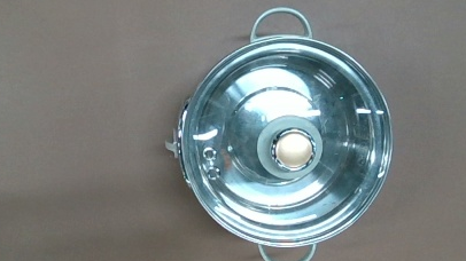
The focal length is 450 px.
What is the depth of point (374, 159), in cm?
52.4
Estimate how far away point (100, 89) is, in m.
0.631
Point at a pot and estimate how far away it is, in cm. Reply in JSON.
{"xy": [281, 143], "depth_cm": 46.2}
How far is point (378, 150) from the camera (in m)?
0.522
